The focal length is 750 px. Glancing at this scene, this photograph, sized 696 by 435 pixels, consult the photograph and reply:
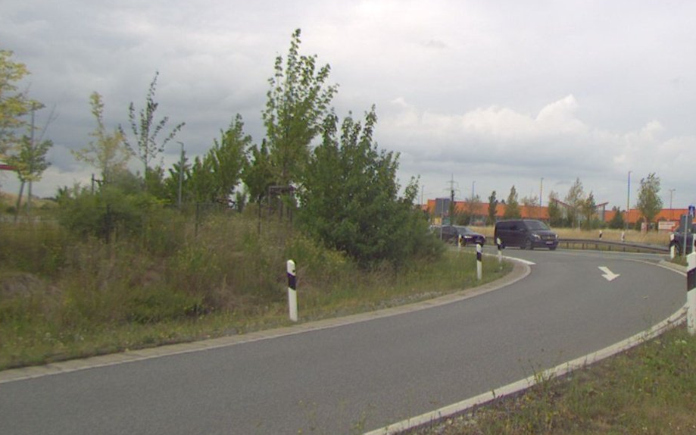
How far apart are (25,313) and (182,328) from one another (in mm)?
2905

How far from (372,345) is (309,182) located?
1440cm

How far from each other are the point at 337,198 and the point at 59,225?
27.9ft

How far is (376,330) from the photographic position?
11.0 m

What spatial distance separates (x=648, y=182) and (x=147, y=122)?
5184 cm

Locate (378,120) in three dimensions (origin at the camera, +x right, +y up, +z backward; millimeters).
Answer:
(1005, 2964, -23823)

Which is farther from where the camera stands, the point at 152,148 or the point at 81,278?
the point at 152,148

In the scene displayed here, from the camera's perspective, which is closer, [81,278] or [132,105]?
[81,278]

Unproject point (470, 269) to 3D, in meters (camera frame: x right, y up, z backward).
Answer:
(4.14, -1.68, -24.90)

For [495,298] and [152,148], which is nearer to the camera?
[495,298]

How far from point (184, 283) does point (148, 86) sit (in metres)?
18.9

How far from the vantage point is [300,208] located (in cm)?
2356

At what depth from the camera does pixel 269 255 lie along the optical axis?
18.9 m

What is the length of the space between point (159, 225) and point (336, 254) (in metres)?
5.14

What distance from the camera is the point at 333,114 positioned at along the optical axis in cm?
2375

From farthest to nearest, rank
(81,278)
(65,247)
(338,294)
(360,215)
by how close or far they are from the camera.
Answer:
(360,215)
(338,294)
(65,247)
(81,278)

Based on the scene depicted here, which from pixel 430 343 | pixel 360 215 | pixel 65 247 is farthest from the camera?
pixel 360 215

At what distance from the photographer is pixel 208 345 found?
33.6 ft

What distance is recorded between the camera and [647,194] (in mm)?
68988

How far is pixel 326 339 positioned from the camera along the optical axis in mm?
10298

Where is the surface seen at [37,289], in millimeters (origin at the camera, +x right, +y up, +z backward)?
(-4712, -1067, -12131)

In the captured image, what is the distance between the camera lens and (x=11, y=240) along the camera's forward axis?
15846 mm

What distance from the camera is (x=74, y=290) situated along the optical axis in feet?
45.4
